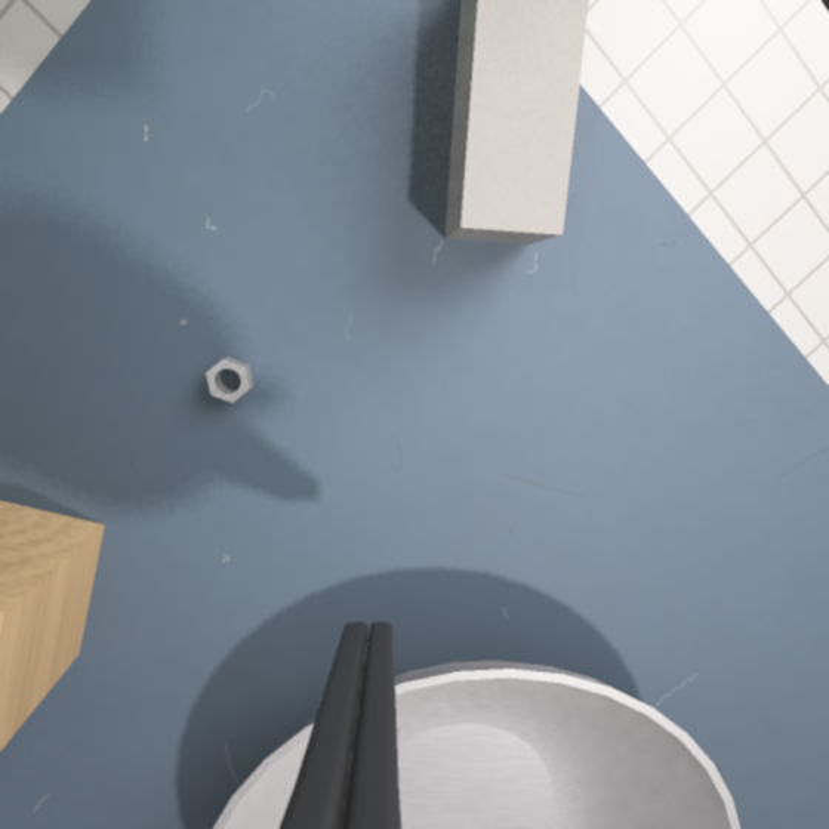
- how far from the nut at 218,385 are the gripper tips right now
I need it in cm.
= 9.4
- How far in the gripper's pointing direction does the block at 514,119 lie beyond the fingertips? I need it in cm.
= 2.8
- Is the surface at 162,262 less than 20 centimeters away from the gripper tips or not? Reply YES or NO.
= YES
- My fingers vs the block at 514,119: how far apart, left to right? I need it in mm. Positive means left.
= -39
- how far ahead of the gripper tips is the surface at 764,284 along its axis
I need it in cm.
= 7.0
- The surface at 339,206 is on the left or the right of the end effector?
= left
